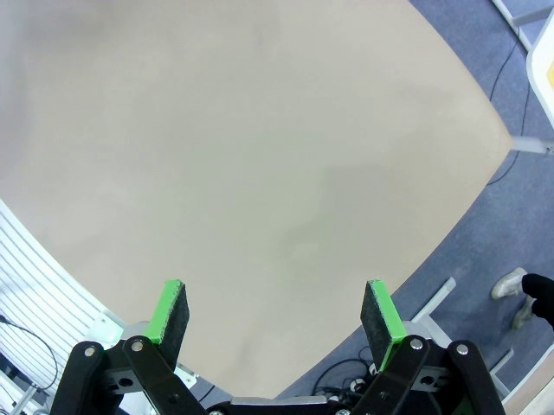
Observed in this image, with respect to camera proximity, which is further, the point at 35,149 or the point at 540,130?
the point at 540,130

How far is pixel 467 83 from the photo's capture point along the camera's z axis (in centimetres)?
36.8

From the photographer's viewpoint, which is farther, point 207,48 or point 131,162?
point 131,162

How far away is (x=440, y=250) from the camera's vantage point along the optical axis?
139.5cm

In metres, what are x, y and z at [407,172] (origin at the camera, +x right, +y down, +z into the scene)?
(0.170, -0.054, 0.389)

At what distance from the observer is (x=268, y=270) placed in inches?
15.79

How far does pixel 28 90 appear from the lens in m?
0.318

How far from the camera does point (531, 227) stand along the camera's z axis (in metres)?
1.432

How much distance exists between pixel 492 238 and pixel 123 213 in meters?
1.707

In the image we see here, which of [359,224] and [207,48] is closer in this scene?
[207,48]

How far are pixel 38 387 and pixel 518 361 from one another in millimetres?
2761

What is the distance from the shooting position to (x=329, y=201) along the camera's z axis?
388 mm

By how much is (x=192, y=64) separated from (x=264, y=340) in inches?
14.89

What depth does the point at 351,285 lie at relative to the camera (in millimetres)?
416

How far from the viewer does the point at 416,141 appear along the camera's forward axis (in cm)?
38.1

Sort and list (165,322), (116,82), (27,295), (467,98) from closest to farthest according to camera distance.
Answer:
1. (165,322)
2. (116,82)
3. (467,98)
4. (27,295)

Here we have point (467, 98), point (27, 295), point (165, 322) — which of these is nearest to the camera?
point (165, 322)

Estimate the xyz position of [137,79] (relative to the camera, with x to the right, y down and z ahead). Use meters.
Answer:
(-0.172, -0.165, 0.335)

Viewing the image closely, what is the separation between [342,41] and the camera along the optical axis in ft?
1.135

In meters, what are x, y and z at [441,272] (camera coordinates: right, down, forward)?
(0.827, 0.299, 1.427)

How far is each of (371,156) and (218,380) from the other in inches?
15.62

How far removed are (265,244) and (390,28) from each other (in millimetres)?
330

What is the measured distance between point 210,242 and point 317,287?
0.153 meters
